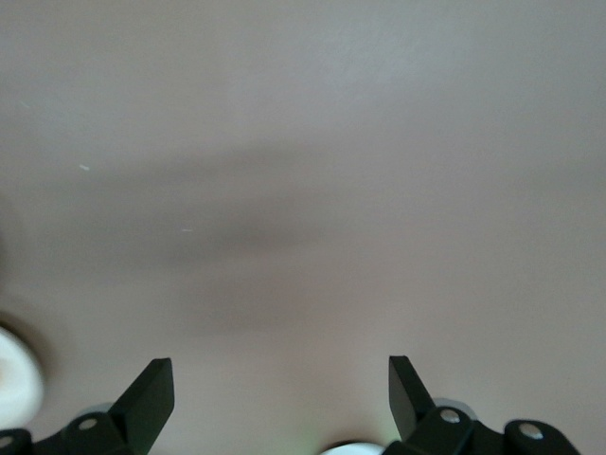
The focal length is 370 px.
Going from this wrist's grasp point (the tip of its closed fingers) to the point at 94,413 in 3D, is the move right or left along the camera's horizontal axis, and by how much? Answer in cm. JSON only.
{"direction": "left", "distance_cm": 5.0}

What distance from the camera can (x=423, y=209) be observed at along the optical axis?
50.4 centimetres

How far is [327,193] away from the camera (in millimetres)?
498

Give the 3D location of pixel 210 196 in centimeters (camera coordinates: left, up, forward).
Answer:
(12.9, 4.4, 50.0)

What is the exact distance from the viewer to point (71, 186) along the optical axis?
497mm

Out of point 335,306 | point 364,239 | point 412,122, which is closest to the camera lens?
point 412,122

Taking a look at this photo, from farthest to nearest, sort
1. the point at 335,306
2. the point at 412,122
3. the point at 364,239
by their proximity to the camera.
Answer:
the point at 335,306 → the point at 364,239 → the point at 412,122

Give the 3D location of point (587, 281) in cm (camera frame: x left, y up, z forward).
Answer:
(-41.8, -7.7, 53.7)

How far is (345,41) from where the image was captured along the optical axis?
437 millimetres

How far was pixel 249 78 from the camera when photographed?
45.0cm

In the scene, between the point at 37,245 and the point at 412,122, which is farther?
the point at 37,245

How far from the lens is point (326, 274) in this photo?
537mm

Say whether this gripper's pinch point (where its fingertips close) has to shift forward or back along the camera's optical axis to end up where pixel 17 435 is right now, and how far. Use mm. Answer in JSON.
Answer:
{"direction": "back", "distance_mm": 67}

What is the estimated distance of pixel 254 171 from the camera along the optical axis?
1.601ft

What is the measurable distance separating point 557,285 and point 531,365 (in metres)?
0.144

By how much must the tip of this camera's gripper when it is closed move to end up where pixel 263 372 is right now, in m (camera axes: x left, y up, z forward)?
(0.057, -0.173, 0.430)

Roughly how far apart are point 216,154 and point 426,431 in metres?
0.438

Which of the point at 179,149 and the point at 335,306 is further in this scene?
the point at 335,306

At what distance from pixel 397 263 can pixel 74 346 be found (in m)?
0.524

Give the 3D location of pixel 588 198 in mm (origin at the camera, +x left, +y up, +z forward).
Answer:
(-388, 42, 497)

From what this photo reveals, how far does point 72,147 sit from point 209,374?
39.5cm

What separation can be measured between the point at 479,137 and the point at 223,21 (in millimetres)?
349

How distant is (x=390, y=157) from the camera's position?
0.482 metres

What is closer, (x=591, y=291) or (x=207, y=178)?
(x=207, y=178)

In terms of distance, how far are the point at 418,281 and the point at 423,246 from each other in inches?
2.13

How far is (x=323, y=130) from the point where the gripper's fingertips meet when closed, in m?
0.360

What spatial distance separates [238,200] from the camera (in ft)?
1.646
